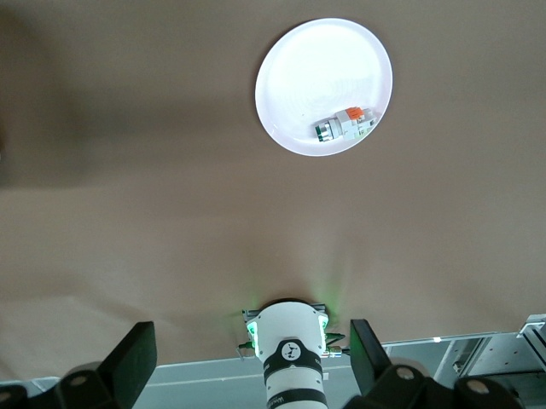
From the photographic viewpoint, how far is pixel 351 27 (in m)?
0.407

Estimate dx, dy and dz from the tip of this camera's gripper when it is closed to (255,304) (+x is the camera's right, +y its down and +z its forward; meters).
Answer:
(-0.033, 0.162, 0.575)

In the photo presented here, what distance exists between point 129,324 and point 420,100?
74.5 cm

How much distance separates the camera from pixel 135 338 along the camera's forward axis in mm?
130

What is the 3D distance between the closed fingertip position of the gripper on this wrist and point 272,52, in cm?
35.7

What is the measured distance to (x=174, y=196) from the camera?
548 mm

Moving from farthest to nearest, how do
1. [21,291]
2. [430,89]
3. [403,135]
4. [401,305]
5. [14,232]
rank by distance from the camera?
[401,305], [21,291], [14,232], [403,135], [430,89]

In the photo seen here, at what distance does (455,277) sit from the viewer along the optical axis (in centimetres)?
72.7

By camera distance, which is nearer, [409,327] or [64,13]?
[64,13]

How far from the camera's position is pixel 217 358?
870 millimetres

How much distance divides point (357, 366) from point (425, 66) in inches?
17.24

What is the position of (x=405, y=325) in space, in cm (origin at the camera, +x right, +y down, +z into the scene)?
(33.3, 30.7, 83.6)

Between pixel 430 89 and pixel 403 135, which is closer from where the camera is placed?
pixel 430 89

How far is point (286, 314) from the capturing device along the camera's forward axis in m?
0.706

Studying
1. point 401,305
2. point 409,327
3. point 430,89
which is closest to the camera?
point 430,89

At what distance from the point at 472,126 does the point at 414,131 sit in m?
0.091

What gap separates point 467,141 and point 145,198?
530 millimetres

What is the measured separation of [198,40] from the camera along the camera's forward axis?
40.9cm

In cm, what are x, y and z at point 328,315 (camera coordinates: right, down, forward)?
(12.8, 26.2, 78.5)

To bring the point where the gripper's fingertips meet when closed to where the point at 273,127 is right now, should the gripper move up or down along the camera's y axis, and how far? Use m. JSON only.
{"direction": "up", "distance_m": 0.173}

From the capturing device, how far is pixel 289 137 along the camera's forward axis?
1.613ft

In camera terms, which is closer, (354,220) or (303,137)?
(303,137)

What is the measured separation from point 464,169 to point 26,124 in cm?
67.6

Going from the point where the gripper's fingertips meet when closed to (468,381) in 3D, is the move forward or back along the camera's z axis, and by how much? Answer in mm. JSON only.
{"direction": "back", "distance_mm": 65}

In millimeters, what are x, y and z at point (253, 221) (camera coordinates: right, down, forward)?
(-38, 27, 591)

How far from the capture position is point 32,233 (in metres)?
0.576

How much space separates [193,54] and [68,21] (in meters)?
0.146
